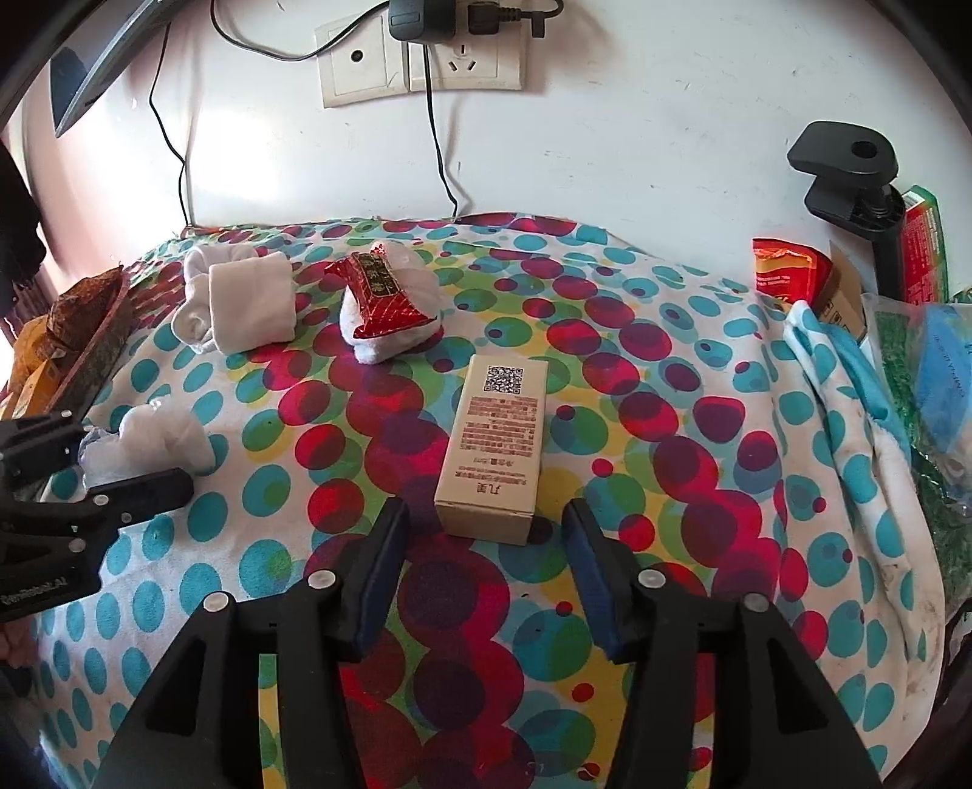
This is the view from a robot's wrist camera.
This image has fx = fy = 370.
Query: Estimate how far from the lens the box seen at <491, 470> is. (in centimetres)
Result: 10.9cm, roughly.
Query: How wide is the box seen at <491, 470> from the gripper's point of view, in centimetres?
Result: Around 2.8cm, I'd say.
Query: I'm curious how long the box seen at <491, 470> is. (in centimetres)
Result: Best guess, 6.5cm.
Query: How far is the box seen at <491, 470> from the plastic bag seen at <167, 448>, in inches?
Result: It comes to 5.4in.
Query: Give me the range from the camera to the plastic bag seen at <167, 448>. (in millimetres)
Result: I'd estimate 116mm.
